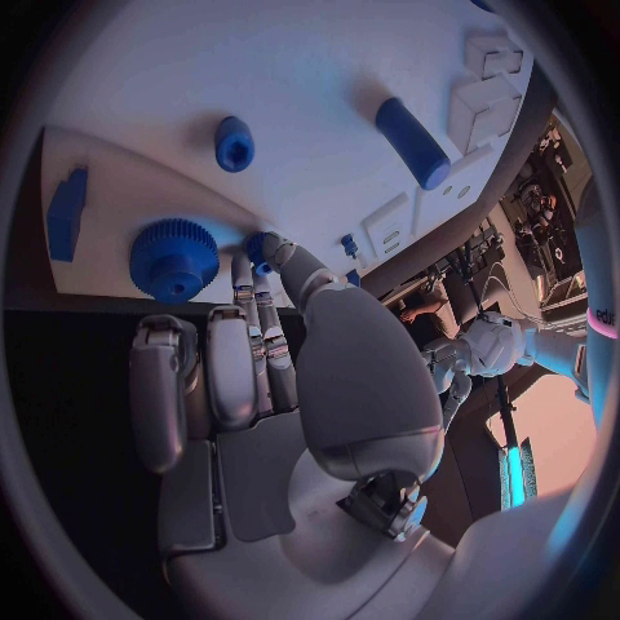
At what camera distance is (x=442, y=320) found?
1451mm

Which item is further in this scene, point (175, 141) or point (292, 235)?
point (292, 235)

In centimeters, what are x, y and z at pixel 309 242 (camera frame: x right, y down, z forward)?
(0.4, -5.0, 15.7)

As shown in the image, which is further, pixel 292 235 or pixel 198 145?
pixel 292 235

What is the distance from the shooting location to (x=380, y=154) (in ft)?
0.284

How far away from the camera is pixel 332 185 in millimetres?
102

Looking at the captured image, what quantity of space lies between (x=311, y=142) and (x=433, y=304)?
190.7cm

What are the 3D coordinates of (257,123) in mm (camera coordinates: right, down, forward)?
(-18, -59, 52)

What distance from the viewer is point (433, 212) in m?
0.191

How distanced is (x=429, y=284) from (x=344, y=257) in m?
1.573

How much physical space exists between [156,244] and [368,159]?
130 mm

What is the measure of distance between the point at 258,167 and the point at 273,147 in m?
0.011

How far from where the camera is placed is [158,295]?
90 mm

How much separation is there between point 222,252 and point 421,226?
0.884ft

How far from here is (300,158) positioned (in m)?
0.077

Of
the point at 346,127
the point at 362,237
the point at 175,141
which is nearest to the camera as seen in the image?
the point at 175,141

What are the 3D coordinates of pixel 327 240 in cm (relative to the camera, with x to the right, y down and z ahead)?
(2.3, -5.5, 16.8)

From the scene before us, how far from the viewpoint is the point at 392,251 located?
257mm

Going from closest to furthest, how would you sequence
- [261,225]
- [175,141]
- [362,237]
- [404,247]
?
1. [175,141]
2. [261,225]
3. [362,237]
4. [404,247]

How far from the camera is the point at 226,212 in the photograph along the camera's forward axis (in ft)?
0.300

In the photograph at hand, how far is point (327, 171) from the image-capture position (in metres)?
0.089
